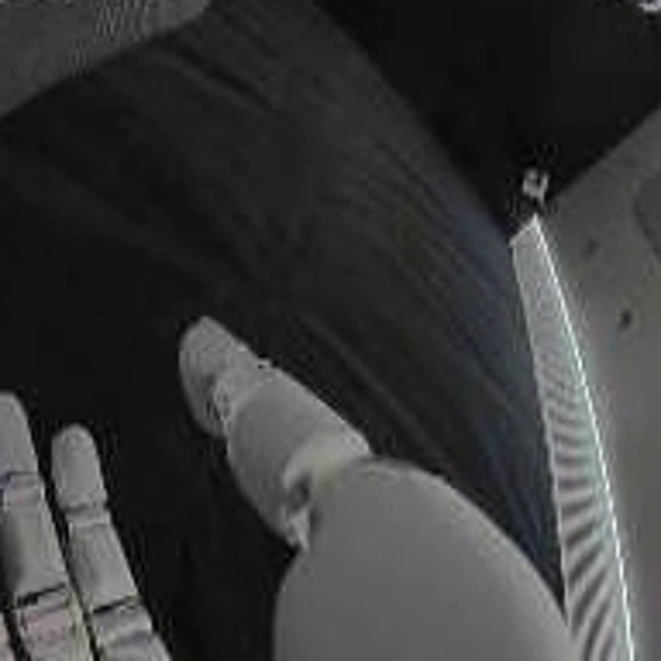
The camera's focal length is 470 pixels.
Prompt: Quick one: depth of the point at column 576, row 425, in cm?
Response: 187.6 cm.

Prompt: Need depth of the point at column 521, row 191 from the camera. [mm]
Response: 2792 mm.

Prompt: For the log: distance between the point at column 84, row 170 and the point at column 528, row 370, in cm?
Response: 188.6 cm.

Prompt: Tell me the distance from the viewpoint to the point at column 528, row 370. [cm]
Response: 206.3 cm.

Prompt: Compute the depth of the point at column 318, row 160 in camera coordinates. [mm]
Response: 1443 mm.

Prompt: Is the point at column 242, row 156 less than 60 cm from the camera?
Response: No.

